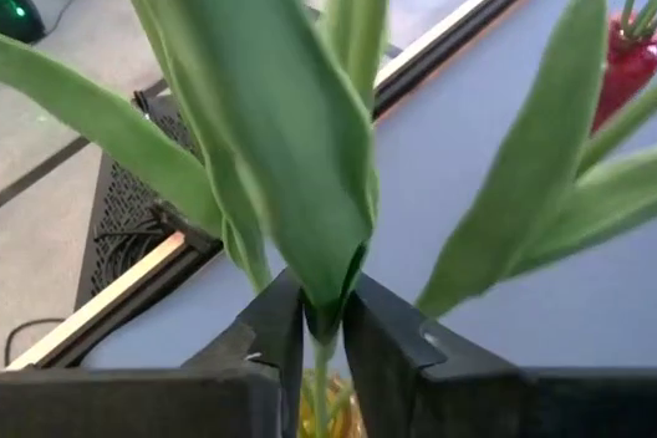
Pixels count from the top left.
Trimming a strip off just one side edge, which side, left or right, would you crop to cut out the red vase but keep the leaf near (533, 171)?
right
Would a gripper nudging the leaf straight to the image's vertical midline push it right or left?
left
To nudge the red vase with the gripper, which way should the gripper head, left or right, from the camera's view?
right
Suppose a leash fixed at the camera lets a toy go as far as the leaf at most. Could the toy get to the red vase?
no
